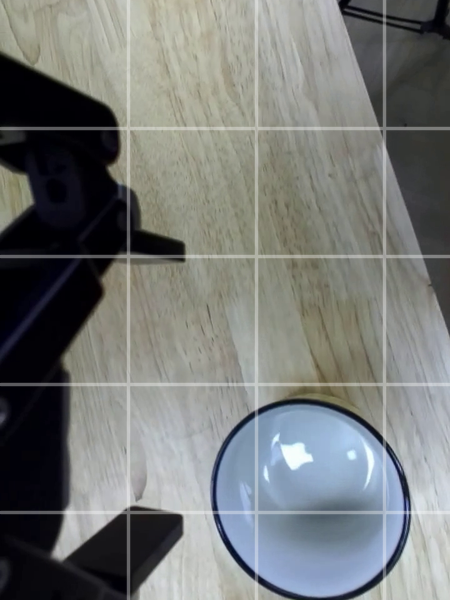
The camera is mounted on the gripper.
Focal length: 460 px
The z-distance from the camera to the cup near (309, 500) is 29.7 cm.
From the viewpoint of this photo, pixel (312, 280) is 31.8 cm away.
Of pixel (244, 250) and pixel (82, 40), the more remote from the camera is pixel (82, 40).
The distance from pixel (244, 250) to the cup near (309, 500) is 17.4 cm.
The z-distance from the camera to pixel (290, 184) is 32.9 cm.
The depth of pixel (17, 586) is 7.3 cm.
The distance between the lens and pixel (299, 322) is 31.8 cm.
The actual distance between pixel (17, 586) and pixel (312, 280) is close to 26.9 cm.
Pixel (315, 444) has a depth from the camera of 30.0 cm.
